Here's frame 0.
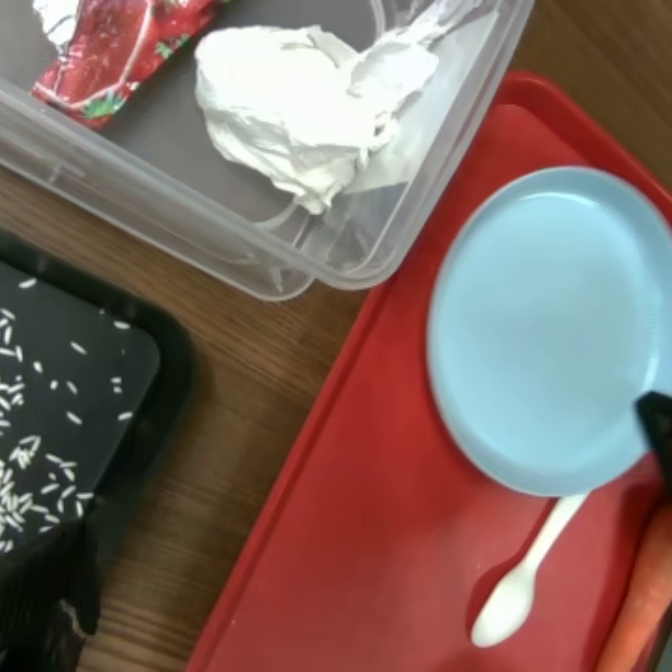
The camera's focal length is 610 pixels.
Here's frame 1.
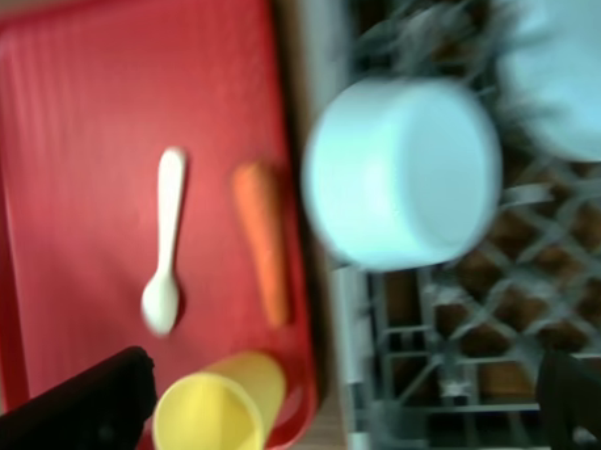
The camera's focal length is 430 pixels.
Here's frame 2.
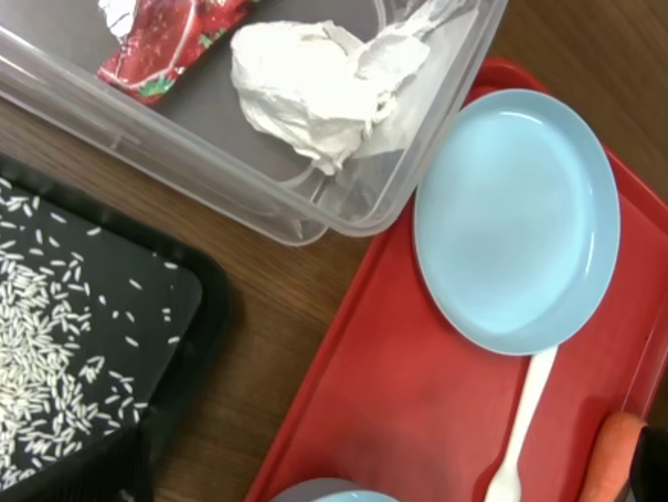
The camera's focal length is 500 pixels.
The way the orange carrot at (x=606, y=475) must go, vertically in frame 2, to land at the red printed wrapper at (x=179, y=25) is up.
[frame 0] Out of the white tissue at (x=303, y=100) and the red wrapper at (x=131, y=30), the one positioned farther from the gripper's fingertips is the red wrapper.
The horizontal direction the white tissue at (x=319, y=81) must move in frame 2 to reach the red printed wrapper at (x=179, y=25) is left.
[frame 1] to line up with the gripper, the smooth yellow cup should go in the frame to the right.
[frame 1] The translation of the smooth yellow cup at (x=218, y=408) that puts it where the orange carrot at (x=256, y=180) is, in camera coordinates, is 3 cm to the right, 18 cm up and 1 cm back.
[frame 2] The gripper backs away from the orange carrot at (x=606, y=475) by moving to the left.
